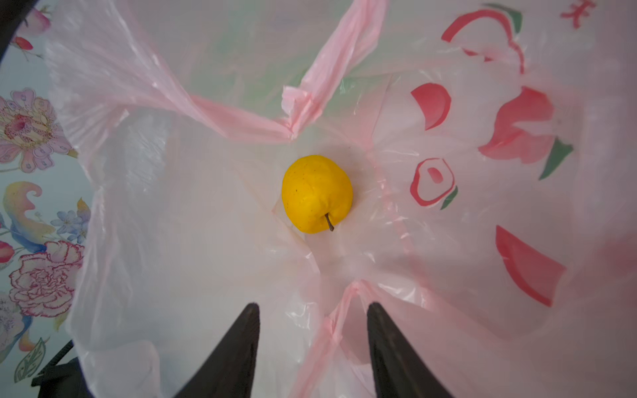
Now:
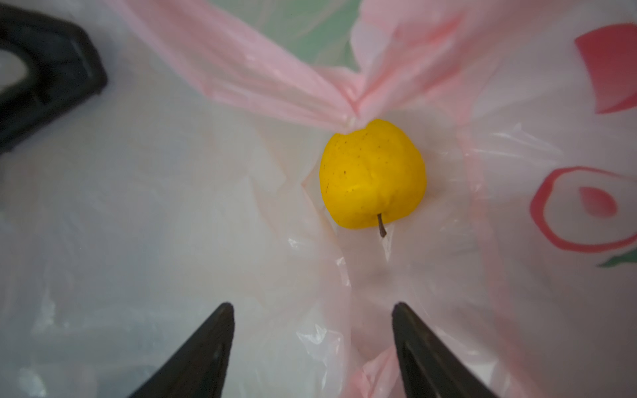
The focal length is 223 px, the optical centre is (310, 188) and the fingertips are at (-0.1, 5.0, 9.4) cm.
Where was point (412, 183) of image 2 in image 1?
[340, 189]
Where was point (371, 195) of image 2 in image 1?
[315, 201]
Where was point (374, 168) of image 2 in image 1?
[314, 184]
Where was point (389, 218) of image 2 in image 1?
[334, 218]
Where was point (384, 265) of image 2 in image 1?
[338, 251]
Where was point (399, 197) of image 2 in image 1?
[334, 199]
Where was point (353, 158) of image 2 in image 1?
[300, 180]
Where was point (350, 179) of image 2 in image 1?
[300, 194]
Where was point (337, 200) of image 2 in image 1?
[295, 211]
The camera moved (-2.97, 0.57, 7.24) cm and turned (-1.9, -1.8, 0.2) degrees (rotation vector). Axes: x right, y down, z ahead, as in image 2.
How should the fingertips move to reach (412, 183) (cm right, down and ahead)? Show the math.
Same point in image 1: (340, 189)
Lens distortion: small
Without the rotation = (340, 189) rotated by (1.9, 1.8, -0.2) degrees = (347, 181)
Disparity in x = 347 - 412 = -65 px
Pixels from centre = 347 - 310 = 37 px
Depth = (focal length * move right - pixels from centre * move ahead) / disparity = (223 * (-2.97) - 37 * 7.24) / (-65) = (-662.31 - 267.88) / (-65) = -930.19 / (-65) = 14.3 cm
Right of the camera = (x - centre x) * depth / focal length = (412 - 310) * 14.3 / 223 = 6.5 cm
Down from the camera = (y - centre y) * depth / focal length = (183 - 188) * 14.3 / 223 = -0.3 cm
Offset = (right, down, depth) - fingertips = (6.5, -0.3, 14.3) - (-0.1, 5.0, 9.4) = (6.6, -5.3, 4.9) cm
Between the fingers? no
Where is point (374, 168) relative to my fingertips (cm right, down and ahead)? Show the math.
Same point in image 1: (314, 184)
Lens distortion: small
Without the rotation = (314, 184) rotated by (1.9, 1.8, -0.2) degrees = (321, 177)
Disparity in x = 321 - 374 = -53 px
Pixels from centre = 321 - 310 = 11 px
Depth = (focal length * move right - pixels from centre * move ahead) / disparity = (223 * (-2.97) - 11 * 7.24) / (-53) = (-662.31 - 79.64) / (-53) = -741.95 / (-53) = 14.0 cm
Right of the camera = (x - centre x) * depth / focal length = (374 - 310) * 14.0 / 223 = 4.0 cm
Down from the camera = (y - centre y) * depth / focal length = (168 - 188) * 14.0 / 223 = -1.3 cm
Offset = (right, down, depth) - fingertips = (4.0, -1.3, 14.0) - (-0.1, 5.0, 9.4) = (4.1, -6.3, 4.6) cm
Between the fingers? no
